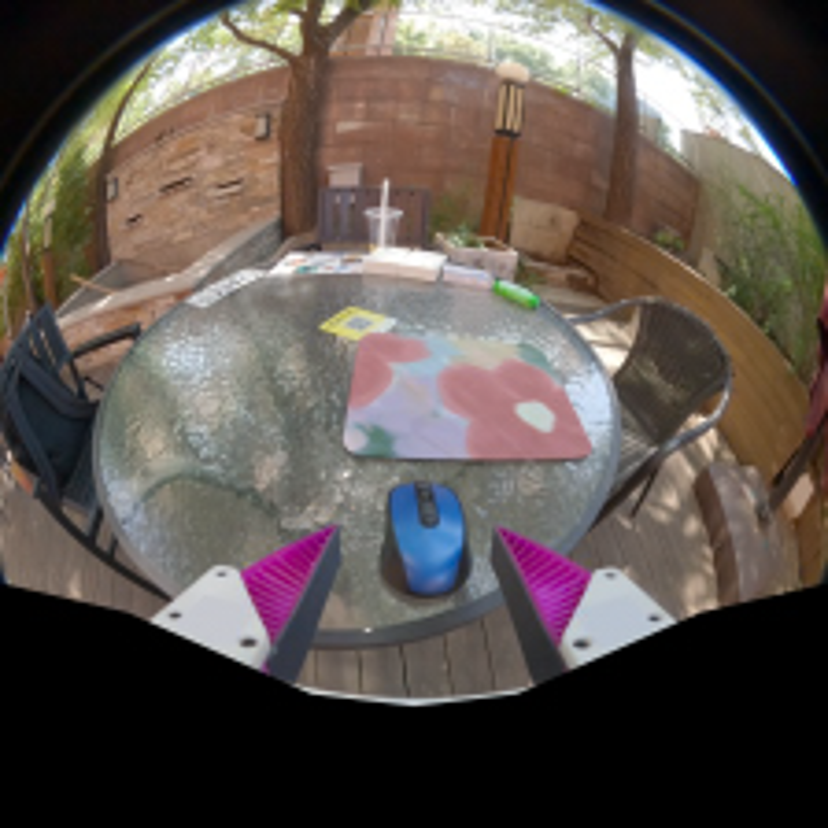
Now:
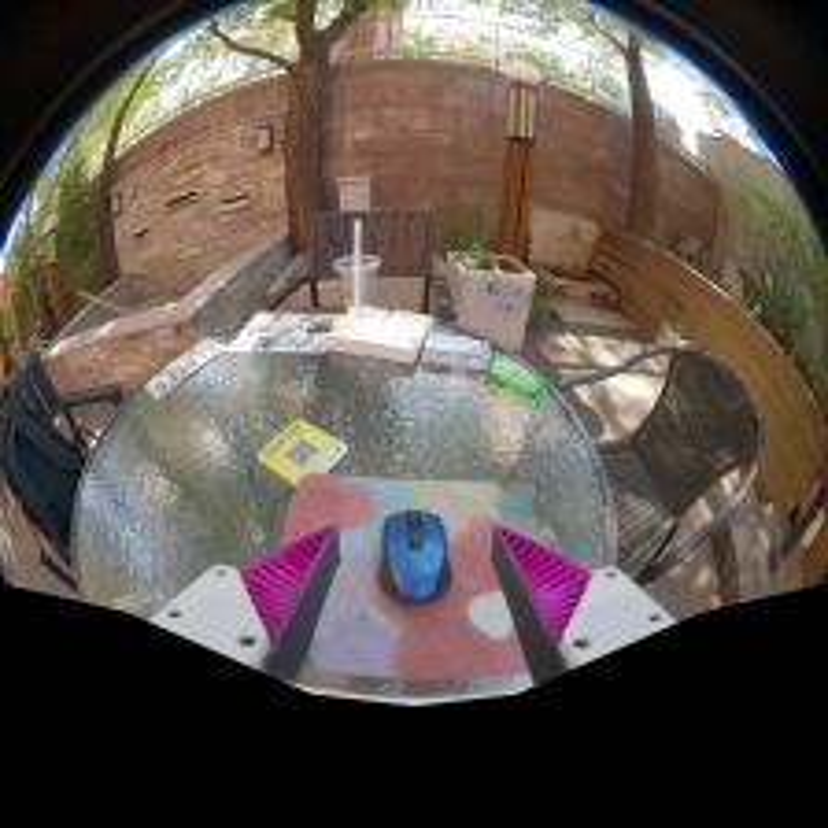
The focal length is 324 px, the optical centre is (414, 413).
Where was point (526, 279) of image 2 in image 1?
[509, 256]
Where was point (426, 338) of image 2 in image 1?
[444, 265]
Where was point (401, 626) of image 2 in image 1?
[467, 420]
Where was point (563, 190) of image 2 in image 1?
[544, 181]
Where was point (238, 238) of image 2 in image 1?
[230, 222]
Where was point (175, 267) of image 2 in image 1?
[165, 252]
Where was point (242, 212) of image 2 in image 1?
[234, 197]
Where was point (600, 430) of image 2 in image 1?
hidden
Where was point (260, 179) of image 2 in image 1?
[255, 164]
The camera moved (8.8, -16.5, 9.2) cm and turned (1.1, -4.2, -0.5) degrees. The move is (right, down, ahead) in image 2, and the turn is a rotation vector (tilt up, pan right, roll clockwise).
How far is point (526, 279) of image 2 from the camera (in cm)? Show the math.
Match in image 1: (509, 256)
Lens distortion: too large to triangulate
Estimated depth ~ 157.4 cm
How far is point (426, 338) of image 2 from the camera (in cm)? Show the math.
Match in image 1: (444, 265)
Lens distortion: too large to triangulate
Estimated depth ~ 53.3 cm
